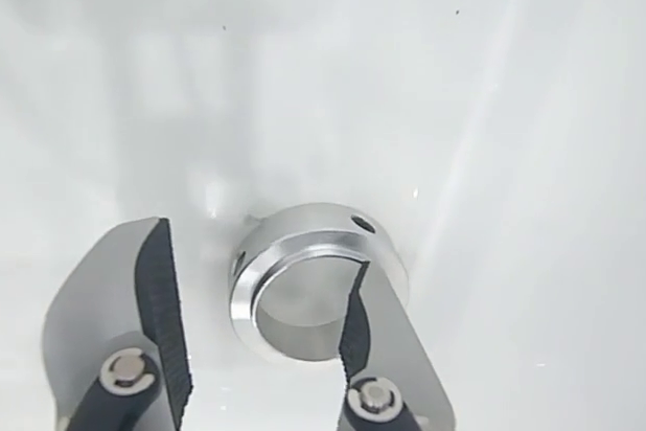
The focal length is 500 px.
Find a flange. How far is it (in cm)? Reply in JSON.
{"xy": [292, 273], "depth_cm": 12.9}
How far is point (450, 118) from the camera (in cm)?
11.4
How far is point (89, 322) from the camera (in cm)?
9.5
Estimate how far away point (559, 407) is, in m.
0.190
